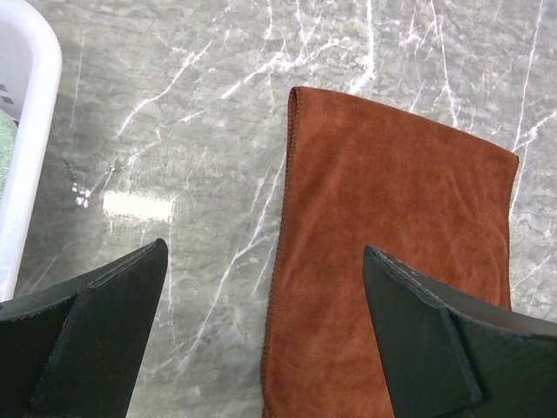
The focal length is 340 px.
(1) Need depth of the point at x=283, y=226 from the camera. Roughly is fine.
Solution: The scene depth at the point at x=283, y=226 is 13 in.
(2) Is the point at x=341, y=138 farther from the camera than the point at x=107, y=52? Return a boolean.
Solution: true
(3) Distance from camera to the point at x=463, y=162: does it exceed 6.8 in? Return a boolean.
Solution: true
(4) distance camera the point at x=427, y=92
Roughly is fine.
Solution: As far as I can tell, the point at x=427, y=92 is 16 in from the camera.
(5) Can you estimate how far the point at x=100, y=403 is from the point at x=427, y=92? Roughly is fine.
Solution: The segment joining the point at x=427, y=92 and the point at x=100, y=403 has a length of 17 in.
(6) how far away is the point at x=463, y=162 from the point at x=107, y=52
Roughly is fine.
Solution: The segment joining the point at x=107, y=52 and the point at x=463, y=162 has a length of 16 in.
(7) Distance from the point at x=283, y=226 to the point at x=123, y=267? Roughly is fine.
Solution: The 3D distance between the point at x=123, y=267 and the point at x=283, y=226 comes to 9 in.
(8) Estimate the distance between the camera and the point at x=123, y=267. Roughly is fine.
Solution: The point at x=123, y=267 has a depth from the camera of 4 in.
